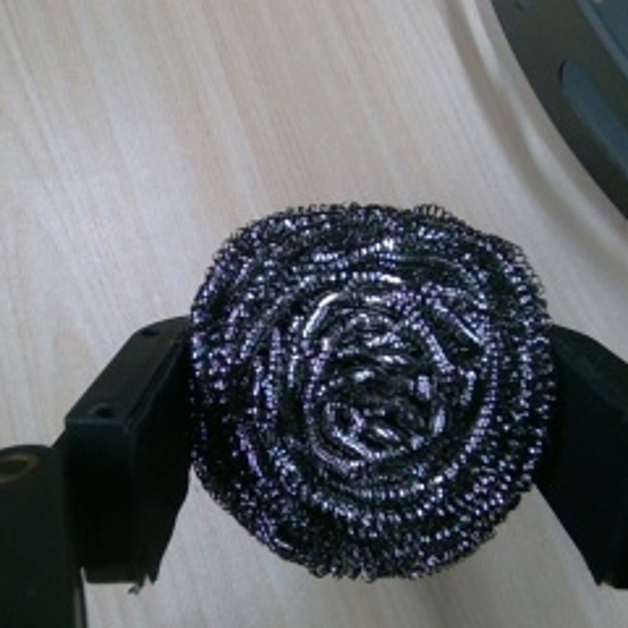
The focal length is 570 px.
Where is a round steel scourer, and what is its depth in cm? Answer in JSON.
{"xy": [375, 372], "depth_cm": 6.7}
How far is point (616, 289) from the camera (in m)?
0.166
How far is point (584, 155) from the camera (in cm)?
16.7
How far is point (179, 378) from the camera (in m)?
0.078
